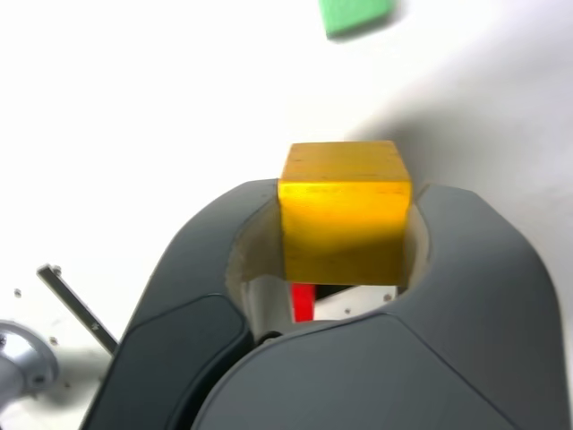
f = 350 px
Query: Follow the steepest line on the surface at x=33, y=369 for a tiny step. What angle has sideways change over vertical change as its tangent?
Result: 54°
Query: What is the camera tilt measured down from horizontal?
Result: 65°
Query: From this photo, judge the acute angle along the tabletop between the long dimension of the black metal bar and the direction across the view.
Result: 60°
